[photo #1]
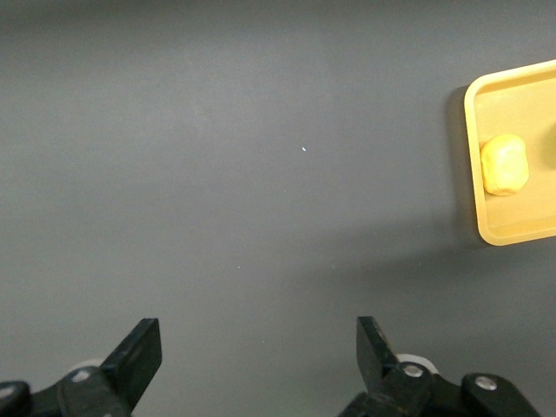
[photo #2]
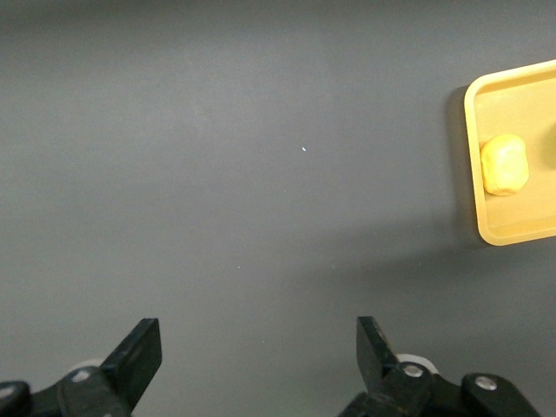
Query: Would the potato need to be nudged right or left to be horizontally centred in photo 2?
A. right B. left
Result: B
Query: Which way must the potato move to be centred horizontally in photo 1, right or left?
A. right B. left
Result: B
